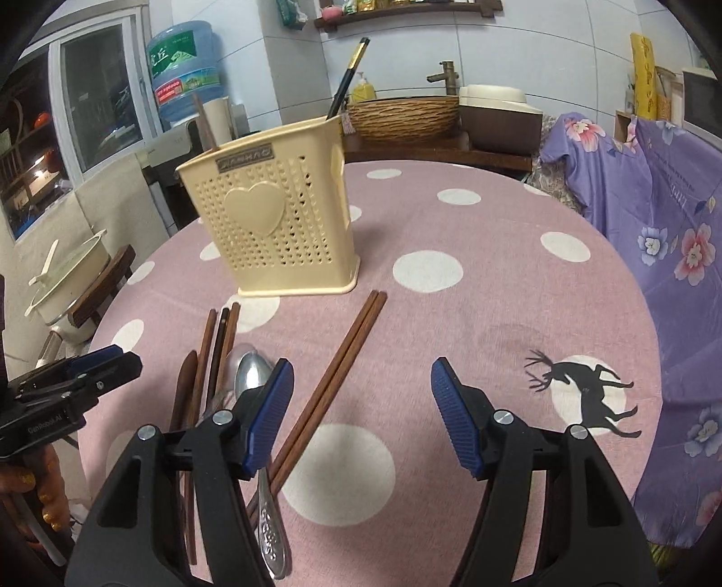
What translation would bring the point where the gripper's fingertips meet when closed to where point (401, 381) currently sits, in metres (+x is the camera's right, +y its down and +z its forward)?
(0.026, 0.026, 0.055)

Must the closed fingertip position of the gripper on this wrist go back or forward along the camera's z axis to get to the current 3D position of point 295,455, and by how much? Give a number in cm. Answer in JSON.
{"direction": "forward", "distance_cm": 1.9}

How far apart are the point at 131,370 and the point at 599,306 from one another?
15.35 inches

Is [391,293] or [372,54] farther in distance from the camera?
[372,54]

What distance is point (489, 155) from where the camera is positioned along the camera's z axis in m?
0.611

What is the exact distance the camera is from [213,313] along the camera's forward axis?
0.872 ft

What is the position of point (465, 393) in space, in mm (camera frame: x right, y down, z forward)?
(36, 35, 87)

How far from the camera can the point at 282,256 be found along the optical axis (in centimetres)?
24.9

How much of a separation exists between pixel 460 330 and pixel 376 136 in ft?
2.444

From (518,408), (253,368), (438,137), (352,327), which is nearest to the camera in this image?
(518,408)

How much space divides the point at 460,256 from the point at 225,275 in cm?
28.6

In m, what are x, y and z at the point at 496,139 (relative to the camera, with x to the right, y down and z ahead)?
(0.342, -0.387, 0.569)

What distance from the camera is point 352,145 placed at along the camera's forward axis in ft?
2.700

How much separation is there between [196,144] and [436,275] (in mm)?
855

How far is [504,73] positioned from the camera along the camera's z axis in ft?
2.385

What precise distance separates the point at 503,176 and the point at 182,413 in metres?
0.606

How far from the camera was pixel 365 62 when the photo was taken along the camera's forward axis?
88.9 centimetres

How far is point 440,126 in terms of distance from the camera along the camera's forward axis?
70.4 centimetres

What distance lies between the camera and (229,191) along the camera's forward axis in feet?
0.657

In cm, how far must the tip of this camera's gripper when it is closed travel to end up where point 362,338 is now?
8.5

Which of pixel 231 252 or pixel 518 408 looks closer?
pixel 518 408

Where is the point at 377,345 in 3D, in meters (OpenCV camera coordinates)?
(0.012, 0.042, 0.212)

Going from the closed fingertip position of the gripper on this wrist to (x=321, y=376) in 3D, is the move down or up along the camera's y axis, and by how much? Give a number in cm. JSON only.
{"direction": "down", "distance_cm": 2.7}

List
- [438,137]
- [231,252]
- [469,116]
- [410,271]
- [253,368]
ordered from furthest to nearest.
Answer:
[438,137]
[469,116]
[410,271]
[231,252]
[253,368]

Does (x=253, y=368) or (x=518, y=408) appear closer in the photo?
(x=518, y=408)

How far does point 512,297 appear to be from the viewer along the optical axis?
0.743ft

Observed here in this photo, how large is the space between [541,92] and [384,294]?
3.774 ft
